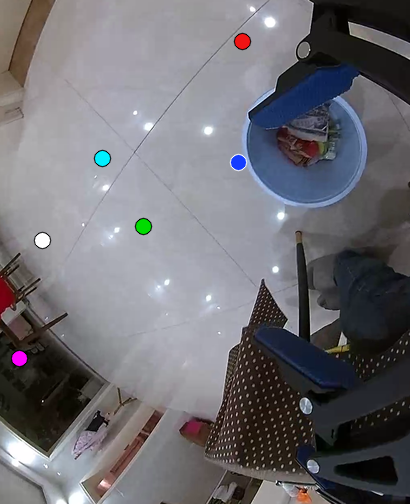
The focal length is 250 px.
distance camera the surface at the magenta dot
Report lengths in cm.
approx. 351.8 cm
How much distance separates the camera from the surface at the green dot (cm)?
approx. 107.6 cm
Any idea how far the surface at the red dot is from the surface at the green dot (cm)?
approx. 83.0 cm
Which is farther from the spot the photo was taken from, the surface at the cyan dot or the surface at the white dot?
the surface at the white dot
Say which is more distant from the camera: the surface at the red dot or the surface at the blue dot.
the surface at the blue dot
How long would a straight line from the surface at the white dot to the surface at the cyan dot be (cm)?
approx. 114.7 cm
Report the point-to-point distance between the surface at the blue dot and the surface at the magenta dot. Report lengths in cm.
approx. 516.0 cm
